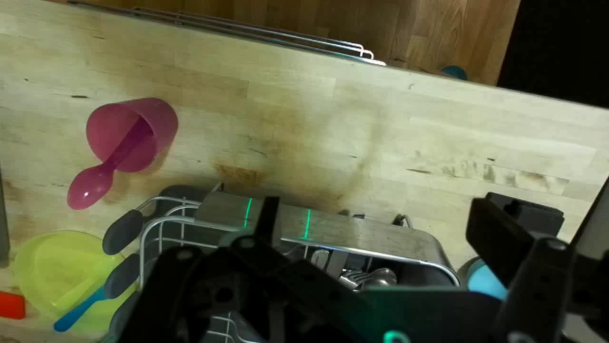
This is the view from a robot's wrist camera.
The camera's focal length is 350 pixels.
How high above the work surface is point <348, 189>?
~0.000 m
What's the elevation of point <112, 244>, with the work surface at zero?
~0.135 m
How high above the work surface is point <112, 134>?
~0.063 m
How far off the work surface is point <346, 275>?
~0.050 m
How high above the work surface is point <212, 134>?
~0.000 m
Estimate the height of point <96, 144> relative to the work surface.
~0.080 m
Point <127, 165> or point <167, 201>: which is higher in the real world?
point <127, 165>
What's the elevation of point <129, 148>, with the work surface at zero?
~0.062 m
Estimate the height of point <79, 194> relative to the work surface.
~0.126 m
